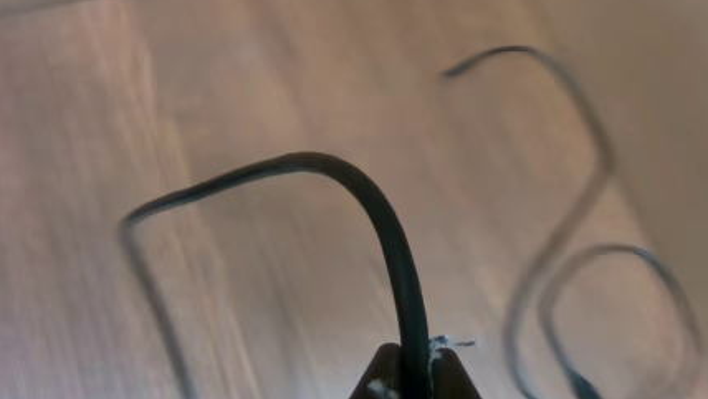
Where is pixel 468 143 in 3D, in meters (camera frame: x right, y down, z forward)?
(0.109, -0.053, 0.499)

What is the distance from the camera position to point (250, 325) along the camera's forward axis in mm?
434

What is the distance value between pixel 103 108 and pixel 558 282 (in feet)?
1.369

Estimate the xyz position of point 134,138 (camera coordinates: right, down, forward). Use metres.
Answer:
(-0.176, -0.050, 0.460)

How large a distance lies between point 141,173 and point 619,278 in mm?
432

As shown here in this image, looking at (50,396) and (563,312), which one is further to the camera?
(563,312)

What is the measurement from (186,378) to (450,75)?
0.347 m

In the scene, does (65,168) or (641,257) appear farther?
(641,257)

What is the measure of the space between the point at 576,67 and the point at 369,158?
241 mm

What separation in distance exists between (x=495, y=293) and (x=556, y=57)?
0.259 metres

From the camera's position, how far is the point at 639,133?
1.544 ft

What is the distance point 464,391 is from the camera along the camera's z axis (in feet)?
0.242

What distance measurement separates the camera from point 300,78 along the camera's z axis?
19.42 inches

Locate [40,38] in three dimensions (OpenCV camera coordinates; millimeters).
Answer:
(-256, -133, 473)

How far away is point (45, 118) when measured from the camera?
0.456 metres

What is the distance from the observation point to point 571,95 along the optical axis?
52.8 centimetres

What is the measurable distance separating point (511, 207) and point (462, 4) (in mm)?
218

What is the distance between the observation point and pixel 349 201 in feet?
1.543

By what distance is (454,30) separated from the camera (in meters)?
0.529

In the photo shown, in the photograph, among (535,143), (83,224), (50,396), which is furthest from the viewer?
(535,143)

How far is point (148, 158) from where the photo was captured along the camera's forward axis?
45.8 centimetres

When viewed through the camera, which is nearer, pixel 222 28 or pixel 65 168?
pixel 65 168

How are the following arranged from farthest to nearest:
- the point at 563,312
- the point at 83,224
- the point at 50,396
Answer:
the point at 563,312
the point at 83,224
the point at 50,396
